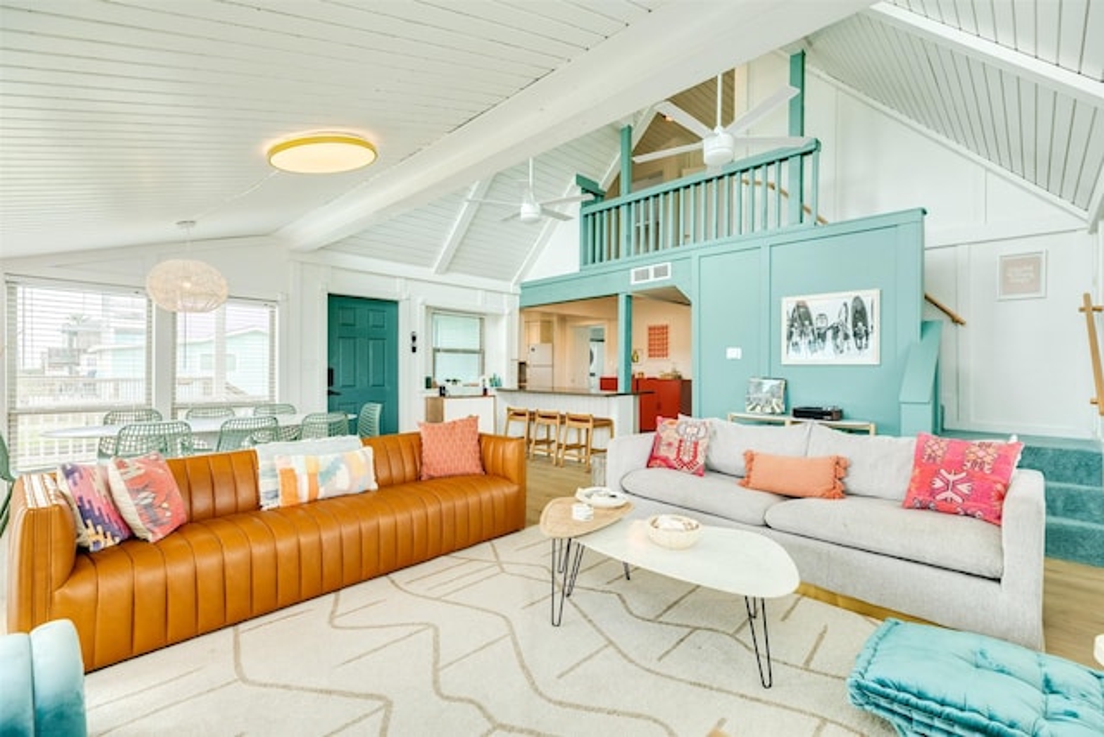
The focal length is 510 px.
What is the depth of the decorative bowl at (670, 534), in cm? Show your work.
Edges: (646, 527), (699, 535)
True size ~ 23.8 cm
Size in pixels = sqrt((699 - 646)**2 + (535 - 527)**2) = 54 px
Distance = focal length * true size / size in pixels = 510 * 23.8 / 54 = 224.8 cm
